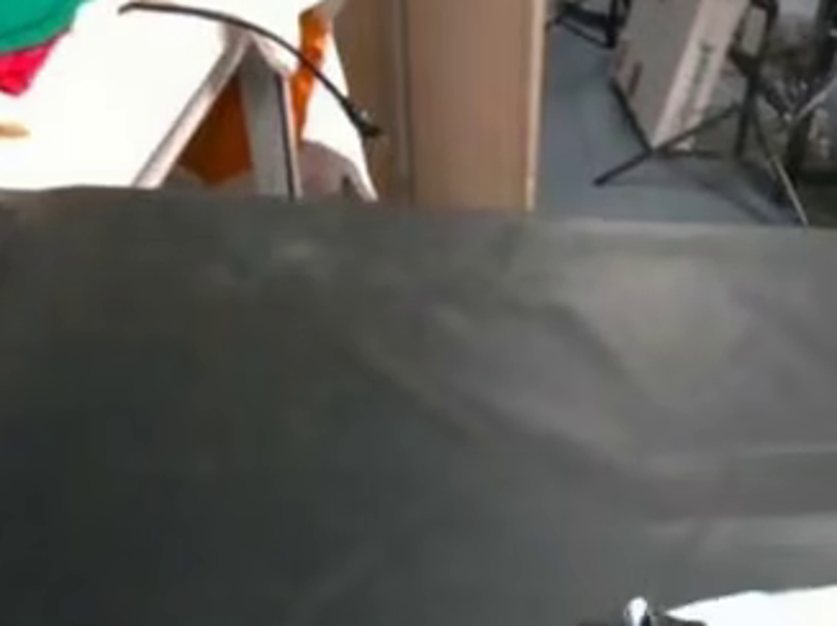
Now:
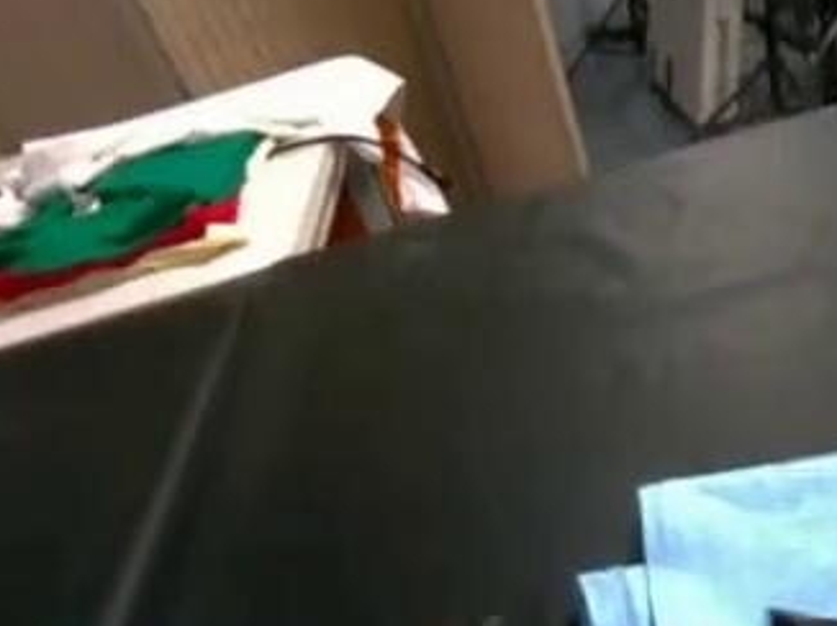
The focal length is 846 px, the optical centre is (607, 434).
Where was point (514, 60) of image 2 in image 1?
[488, 6]
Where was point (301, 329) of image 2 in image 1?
[53, 331]
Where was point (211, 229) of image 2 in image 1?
out of view
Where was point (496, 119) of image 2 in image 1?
[445, 63]
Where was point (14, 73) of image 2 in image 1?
out of view
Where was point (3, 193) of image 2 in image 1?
out of view
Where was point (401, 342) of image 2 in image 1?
[223, 427]
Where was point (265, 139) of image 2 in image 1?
out of view
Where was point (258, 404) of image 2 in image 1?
out of view
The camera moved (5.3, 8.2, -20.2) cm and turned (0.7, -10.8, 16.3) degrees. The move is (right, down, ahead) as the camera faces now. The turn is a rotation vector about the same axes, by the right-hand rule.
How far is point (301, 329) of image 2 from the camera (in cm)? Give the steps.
Match in image 1: (53, 331)
Lens distortion: small
Corrected for the turn = (53, 331) rotated by (-0.7, 10.8, -16.3) degrees = (252, 474)
Parallax in y = 474 - 329 = 145 px
Pixels from centre = 474 - 434 = 40 px
Depth = (focal length * move down - pixels from centre * move ahead) / parallax = (846 * 8.2 - 40 * (-20.2)) / 145 = (6937.2 - (-808)) / 145 = 7745.2 / 145 = 53.4 cm
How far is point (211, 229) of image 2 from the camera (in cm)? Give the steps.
Match in image 1: out of view, so can't triangulate
Depth by eye ~ 64.4 cm
